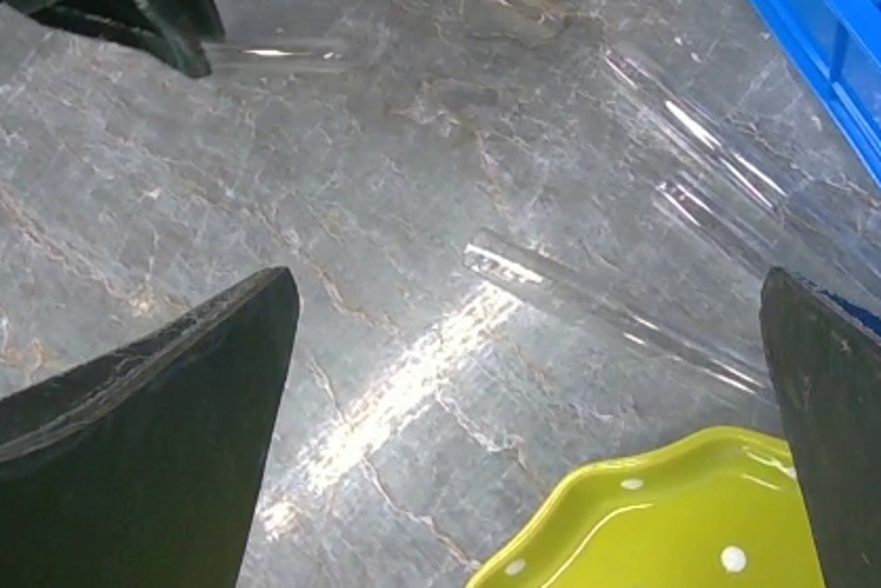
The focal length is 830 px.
> Where does the green plate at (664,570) sit laterally compared with the fingertips in mm?
Right 43 mm.
